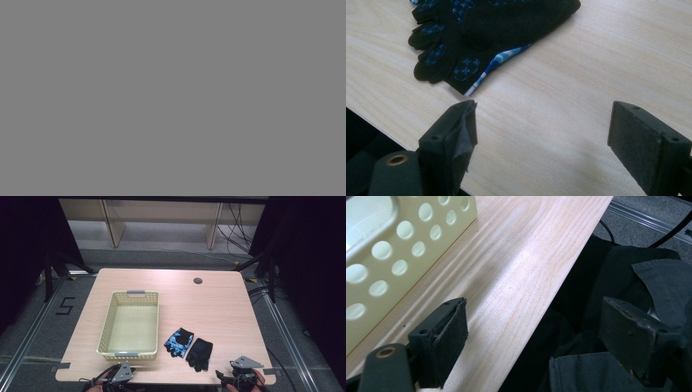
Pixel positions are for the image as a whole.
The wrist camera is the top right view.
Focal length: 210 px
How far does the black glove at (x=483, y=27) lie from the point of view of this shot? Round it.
0.15 meters
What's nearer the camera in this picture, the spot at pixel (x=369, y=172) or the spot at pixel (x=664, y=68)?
the spot at pixel (x=664, y=68)
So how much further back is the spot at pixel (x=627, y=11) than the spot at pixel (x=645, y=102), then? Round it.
0.03 meters
